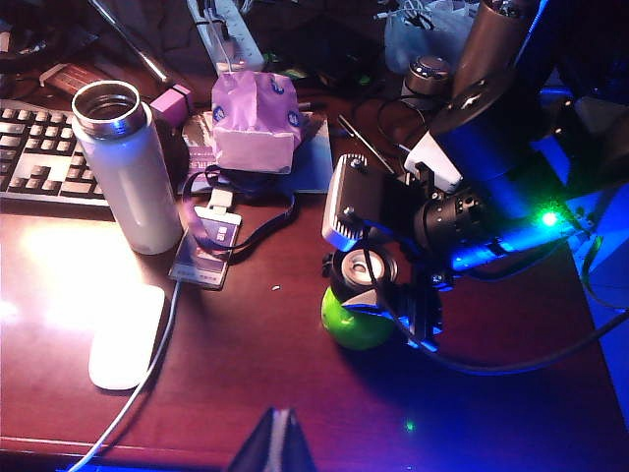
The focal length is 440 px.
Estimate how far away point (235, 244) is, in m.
0.547
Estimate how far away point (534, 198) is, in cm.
27.8
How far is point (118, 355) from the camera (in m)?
0.449
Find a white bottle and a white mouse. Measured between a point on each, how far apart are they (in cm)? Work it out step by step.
White bottle: at (114, 130), depth: about 38.5 cm
White mouse: at (125, 333), depth: about 46.1 cm
Difference in the image plane: about 19.3 cm
Depth difference = 46.1 - 38.5 = 7.6 cm
Straight-line distance = sqrt(difference in the image plane^2 + depth difference^2) = sqrt(19.3^2 + 7.6^2) = 20.7 cm
